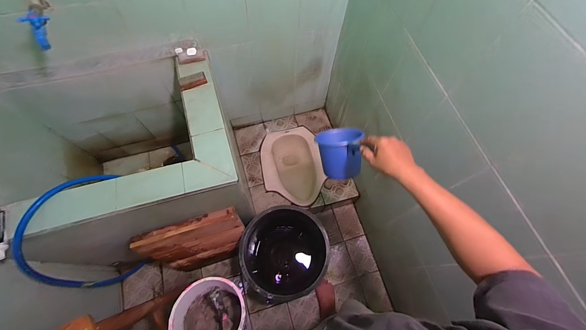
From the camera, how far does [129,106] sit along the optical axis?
122.5 centimetres

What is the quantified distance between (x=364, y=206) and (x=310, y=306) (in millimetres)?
639

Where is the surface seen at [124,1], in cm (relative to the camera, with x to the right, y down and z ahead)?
(-49.3, -47.5, 75.8)

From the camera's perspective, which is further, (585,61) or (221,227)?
(221,227)

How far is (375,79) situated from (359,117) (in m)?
0.219

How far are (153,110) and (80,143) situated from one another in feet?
1.432

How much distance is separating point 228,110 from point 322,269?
3.100ft

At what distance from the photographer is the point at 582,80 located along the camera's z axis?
0.410 meters

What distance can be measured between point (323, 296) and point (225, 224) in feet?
2.539

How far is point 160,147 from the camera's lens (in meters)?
1.589

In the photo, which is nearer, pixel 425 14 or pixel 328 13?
pixel 425 14

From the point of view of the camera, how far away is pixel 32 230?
2.650 ft

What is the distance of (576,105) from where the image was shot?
0.428 m

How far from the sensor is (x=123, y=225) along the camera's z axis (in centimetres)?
114.4

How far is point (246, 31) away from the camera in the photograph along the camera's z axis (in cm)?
100.9

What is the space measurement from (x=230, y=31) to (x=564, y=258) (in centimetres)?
114.5

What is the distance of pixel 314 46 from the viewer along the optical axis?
117.6 cm

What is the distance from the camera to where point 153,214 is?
1200mm

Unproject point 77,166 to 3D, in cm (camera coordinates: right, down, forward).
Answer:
(-109.8, 0.8, 132.6)

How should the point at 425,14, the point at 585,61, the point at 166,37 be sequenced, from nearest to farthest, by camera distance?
1. the point at 585,61
2. the point at 425,14
3. the point at 166,37

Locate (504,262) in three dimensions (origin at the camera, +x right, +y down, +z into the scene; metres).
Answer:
(0.328, 0.152, 0.403)

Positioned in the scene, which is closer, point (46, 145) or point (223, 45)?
point (223, 45)

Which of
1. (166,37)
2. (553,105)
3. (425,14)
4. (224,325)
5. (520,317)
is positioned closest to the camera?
(520,317)
